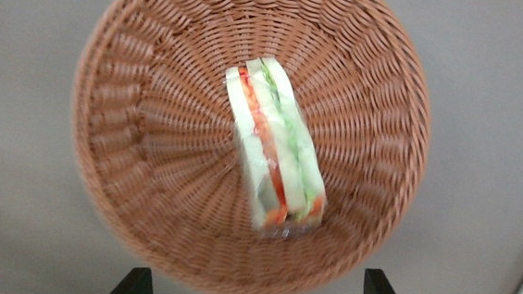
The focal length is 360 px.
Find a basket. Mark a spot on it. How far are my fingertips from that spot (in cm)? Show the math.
Where the fingertips would meet: at (261, 274), depth ~ 16.3 cm
Basket: at (155, 99), depth ~ 33.5 cm
Forward = object depth - fingertip depth = 33.5 - 16.3 = 17.2 cm
Right of the fingertips ~ -11.1 cm
Down from the fingertips ~ -10.8 cm
Straight-line distance = sqrt(forward**2 + right**2 + down**2) = sqrt(17.2**2 + (-11.1)**2 + (-10.8)**2) = 23.1 cm
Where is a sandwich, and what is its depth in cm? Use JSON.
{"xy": [273, 154], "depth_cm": 24.3}
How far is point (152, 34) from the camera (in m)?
0.31
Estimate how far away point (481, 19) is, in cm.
32.5
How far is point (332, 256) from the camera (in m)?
0.32
